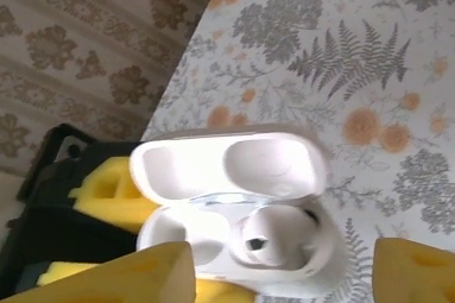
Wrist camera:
With scissors working down from the picture's top, which of the lid or the white earbud at [276, 238] do they reach first?
Answer:
The lid.
A horizontal line sweeps down the photo from the top edge. Which of the lid or the white earbud at [276, 238] does it touch first?
Answer:
The lid.
